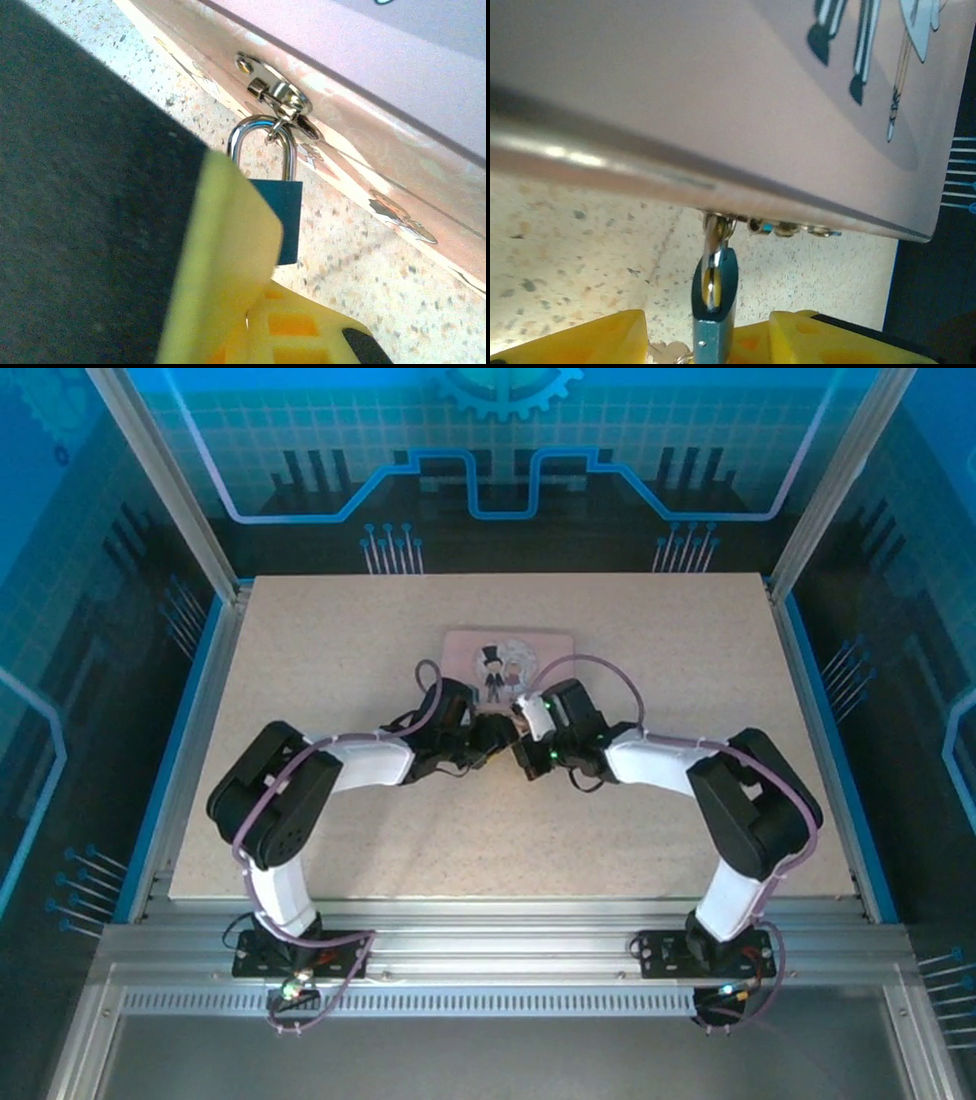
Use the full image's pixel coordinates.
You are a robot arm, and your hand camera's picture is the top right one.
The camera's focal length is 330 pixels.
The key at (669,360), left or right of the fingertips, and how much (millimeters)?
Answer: 12 mm to the left
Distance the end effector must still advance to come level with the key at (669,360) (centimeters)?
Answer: 0.6 cm
